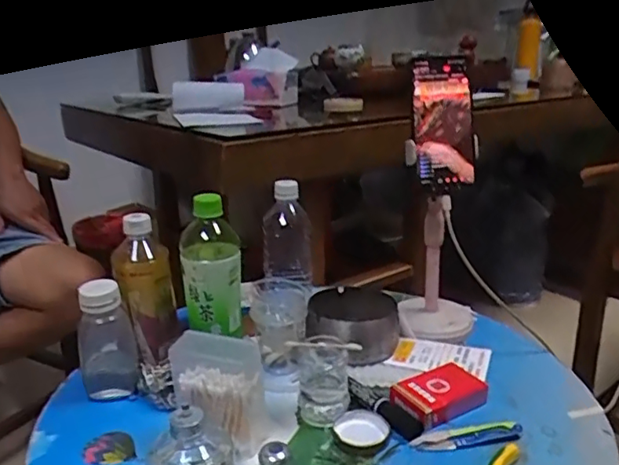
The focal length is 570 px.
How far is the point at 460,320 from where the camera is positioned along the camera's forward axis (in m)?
0.743

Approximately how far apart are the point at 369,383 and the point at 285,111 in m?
0.772

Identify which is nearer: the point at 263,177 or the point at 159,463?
the point at 159,463

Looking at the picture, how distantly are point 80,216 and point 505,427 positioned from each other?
1540 mm

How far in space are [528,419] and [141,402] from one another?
407mm

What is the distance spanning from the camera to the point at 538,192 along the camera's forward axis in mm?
1955

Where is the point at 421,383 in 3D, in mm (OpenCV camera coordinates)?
(120, 161, 604)

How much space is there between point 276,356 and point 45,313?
578 mm

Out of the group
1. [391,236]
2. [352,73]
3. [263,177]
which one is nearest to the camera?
[263,177]

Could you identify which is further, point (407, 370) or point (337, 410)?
point (407, 370)

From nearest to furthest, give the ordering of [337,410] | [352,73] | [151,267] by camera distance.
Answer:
1. [337,410]
2. [151,267]
3. [352,73]

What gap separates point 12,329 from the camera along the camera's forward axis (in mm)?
1046

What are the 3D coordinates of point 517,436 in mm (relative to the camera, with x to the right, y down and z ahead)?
(202, 197, 549)

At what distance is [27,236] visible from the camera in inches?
41.96

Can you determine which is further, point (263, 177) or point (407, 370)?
point (263, 177)

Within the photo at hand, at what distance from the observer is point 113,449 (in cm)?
53.7

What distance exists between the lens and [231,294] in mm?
636

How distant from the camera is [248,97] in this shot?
1161 mm

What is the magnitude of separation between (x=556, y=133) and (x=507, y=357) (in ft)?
4.926

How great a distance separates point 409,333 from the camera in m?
0.732

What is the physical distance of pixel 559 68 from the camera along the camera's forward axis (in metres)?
1.609

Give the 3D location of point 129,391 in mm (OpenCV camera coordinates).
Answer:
(-198, 175, 621)

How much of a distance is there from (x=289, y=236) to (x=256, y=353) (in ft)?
1.024
